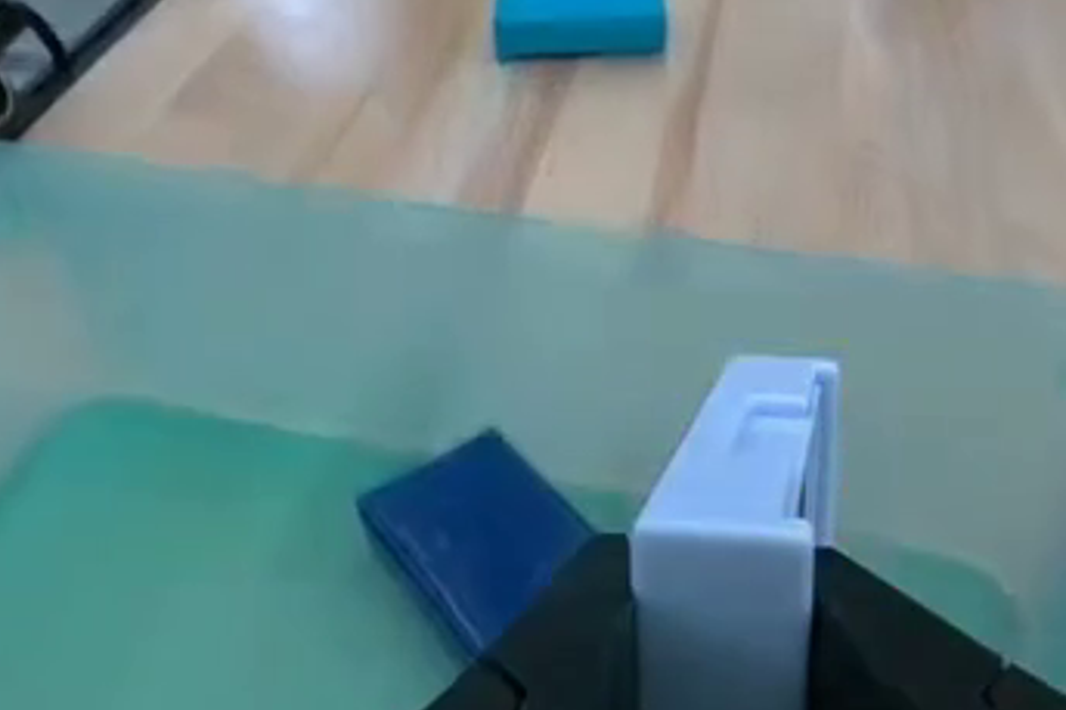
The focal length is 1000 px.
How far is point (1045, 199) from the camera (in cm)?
29.7
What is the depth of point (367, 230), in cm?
19.6
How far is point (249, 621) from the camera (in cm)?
20.9
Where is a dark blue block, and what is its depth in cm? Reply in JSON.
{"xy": [472, 531], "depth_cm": 20.4}
